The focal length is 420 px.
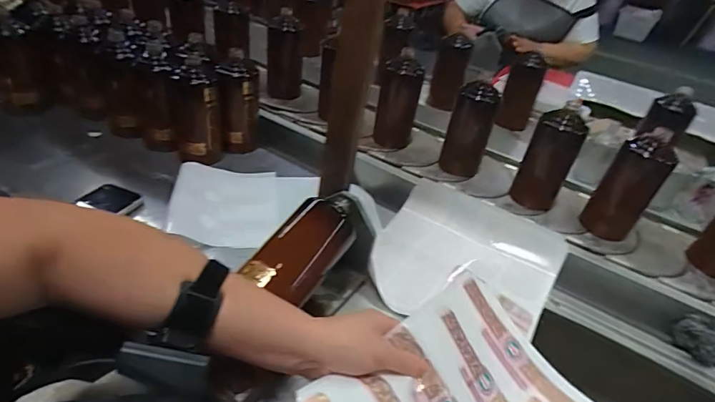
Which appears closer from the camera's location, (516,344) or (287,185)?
(516,344)

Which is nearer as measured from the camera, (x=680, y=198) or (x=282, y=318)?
(x=282, y=318)

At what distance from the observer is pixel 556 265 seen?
66.0 centimetres

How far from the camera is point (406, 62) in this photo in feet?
2.576

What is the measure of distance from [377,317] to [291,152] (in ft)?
1.578

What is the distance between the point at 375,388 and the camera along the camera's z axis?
39.4 centimetres

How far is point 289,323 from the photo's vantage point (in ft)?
1.260

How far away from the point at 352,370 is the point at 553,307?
0.372 metres

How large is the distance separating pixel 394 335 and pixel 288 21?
2.261ft

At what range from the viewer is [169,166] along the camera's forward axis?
0.741 metres

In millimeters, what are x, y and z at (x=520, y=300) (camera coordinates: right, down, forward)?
(242, 148, 625)

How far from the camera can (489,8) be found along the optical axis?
1.491m

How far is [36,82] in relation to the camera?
0.895 metres

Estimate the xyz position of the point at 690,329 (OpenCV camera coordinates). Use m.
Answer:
(0.459, 0.177, 0.583)

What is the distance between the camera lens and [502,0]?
146.9 cm

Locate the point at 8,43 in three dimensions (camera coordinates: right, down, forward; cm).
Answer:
(-67.7, -30.6, 82.0)

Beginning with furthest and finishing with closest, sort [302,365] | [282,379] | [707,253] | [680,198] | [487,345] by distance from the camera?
[680,198] → [707,253] → [487,345] → [282,379] → [302,365]

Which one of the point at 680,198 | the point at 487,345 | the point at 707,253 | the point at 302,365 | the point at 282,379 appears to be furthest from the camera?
the point at 680,198

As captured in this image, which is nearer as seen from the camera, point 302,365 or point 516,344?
point 302,365

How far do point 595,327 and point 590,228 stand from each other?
0.197m

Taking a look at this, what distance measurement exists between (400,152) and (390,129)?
0.140 m

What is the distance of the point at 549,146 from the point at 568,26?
98.8 centimetres

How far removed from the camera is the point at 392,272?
605 millimetres
